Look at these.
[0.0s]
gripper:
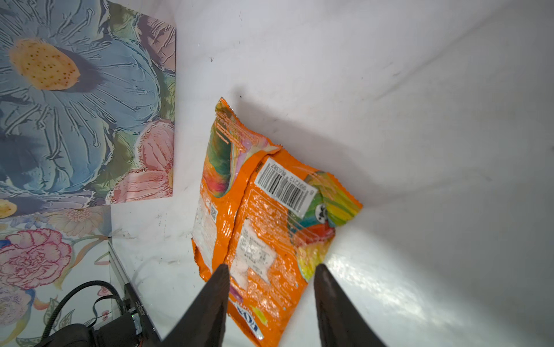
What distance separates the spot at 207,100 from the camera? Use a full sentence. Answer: The depth of the spot at 207,100 is 21 centimetres.
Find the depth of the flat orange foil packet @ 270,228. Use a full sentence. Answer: The camera depth at the flat orange foil packet @ 270,228 is 11 centimetres.
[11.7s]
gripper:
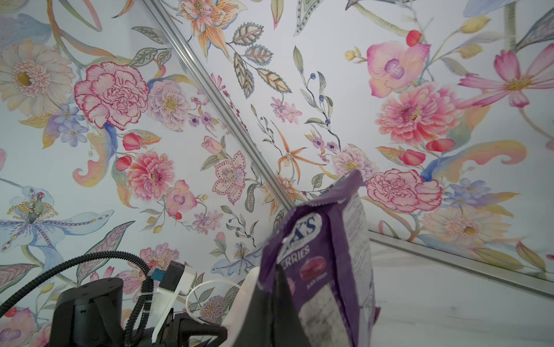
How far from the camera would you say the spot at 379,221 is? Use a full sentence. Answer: From the lens, the spot at 379,221 is about 56 centimetres away.
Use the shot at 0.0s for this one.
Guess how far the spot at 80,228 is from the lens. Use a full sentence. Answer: The spot at 80,228 sits 56 centimetres from the camera.
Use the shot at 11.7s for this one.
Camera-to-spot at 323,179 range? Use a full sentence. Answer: The distance between the lens and the spot at 323,179 is 61 centimetres.
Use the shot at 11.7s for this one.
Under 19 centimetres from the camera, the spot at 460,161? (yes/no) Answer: No
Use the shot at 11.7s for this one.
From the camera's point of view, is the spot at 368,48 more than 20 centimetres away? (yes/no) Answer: Yes
